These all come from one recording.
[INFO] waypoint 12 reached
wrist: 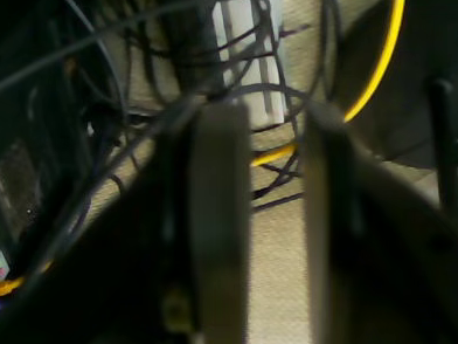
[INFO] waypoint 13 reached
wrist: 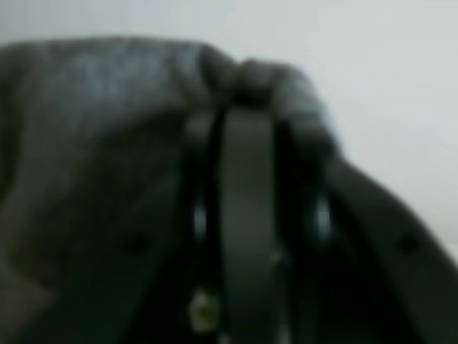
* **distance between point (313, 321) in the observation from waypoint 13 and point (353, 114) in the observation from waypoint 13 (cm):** 53
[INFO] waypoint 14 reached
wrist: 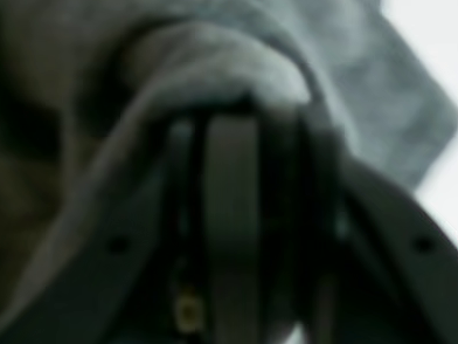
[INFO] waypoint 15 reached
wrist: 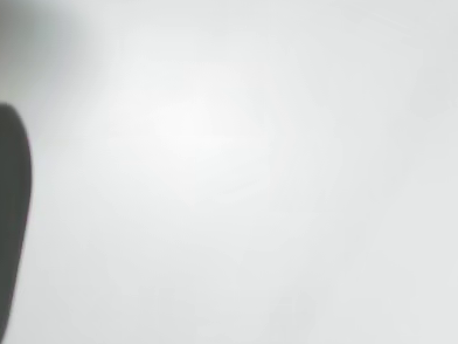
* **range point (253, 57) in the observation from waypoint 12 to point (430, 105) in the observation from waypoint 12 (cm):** 19
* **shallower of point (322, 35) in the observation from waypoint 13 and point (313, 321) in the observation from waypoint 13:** point (313, 321) in the observation from waypoint 13
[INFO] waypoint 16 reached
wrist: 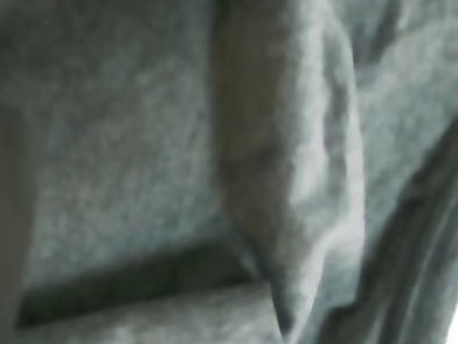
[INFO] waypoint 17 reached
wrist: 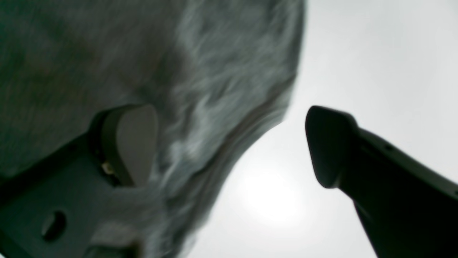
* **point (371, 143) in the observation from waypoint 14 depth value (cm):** 27
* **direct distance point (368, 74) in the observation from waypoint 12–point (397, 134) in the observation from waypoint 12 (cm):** 9
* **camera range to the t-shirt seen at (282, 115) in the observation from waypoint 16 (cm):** 18
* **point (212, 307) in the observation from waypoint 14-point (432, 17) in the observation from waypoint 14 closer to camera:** point (212, 307) in the observation from waypoint 14
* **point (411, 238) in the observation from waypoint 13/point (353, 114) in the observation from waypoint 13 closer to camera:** point (411, 238) in the observation from waypoint 13
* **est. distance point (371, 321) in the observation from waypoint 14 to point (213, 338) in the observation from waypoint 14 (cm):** 3
